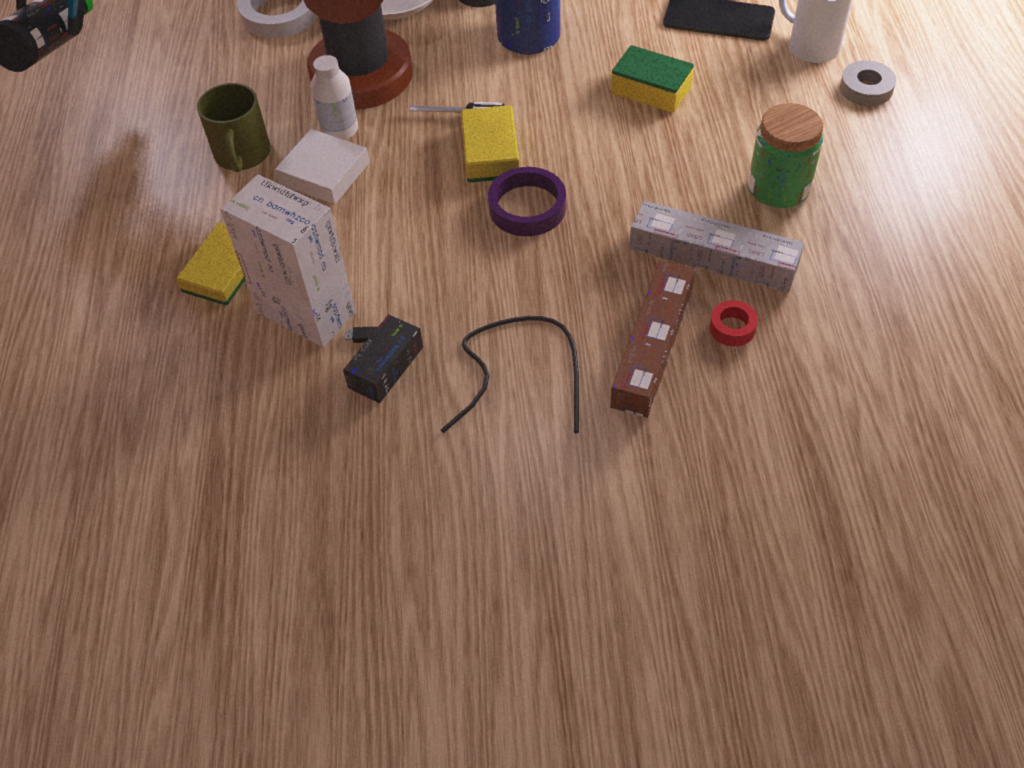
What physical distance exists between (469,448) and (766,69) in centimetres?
71.4

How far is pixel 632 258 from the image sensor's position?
1.313 m

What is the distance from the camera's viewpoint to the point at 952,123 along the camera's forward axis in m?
1.426

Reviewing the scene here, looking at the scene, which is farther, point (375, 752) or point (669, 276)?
point (669, 276)

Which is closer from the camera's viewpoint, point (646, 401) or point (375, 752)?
point (375, 752)

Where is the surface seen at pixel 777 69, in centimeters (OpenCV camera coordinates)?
(36.1, -42.7, 150.1)

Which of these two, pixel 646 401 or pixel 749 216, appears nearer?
pixel 646 401

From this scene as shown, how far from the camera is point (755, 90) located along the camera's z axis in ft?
4.849

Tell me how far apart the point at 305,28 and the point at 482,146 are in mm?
395

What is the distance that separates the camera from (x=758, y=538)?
1.093 m

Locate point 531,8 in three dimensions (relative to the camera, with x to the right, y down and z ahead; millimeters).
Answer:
(26, -501, 1473)

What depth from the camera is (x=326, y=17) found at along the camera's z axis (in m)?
1.375

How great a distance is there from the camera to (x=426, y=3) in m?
1.563

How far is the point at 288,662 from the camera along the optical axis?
1037 mm

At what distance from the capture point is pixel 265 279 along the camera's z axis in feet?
3.965

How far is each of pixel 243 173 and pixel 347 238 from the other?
7.39 inches

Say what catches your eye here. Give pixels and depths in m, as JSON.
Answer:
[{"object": "sponge", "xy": [213, 269], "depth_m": 1.296}]

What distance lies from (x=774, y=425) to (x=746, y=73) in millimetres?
572
